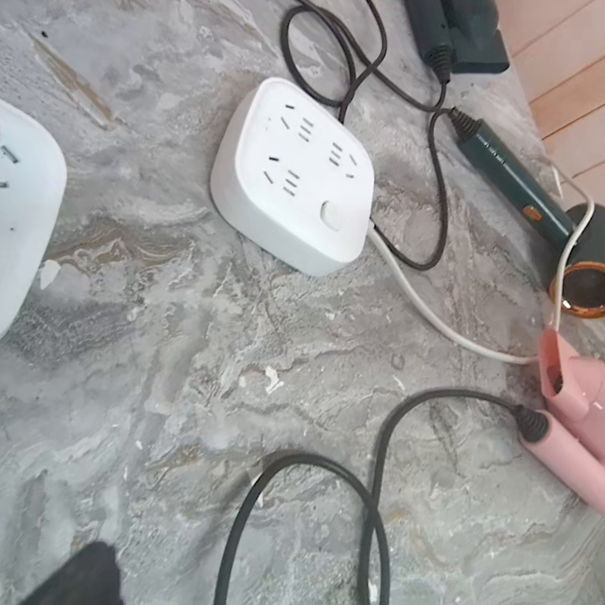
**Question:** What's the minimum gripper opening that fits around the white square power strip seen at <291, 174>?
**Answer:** 9.8 cm

